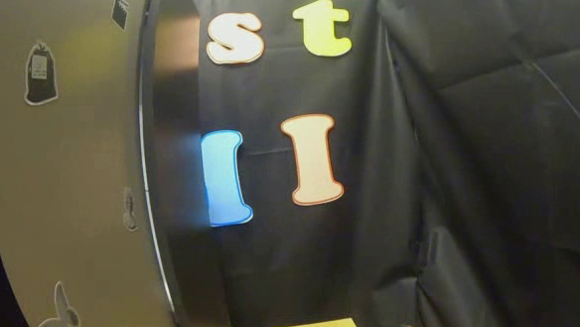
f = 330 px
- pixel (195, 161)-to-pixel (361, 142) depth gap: 403 millimeters
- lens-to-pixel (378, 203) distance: 972 millimeters
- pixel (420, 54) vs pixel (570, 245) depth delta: 413 millimeters
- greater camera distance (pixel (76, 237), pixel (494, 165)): pixel (494, 165)
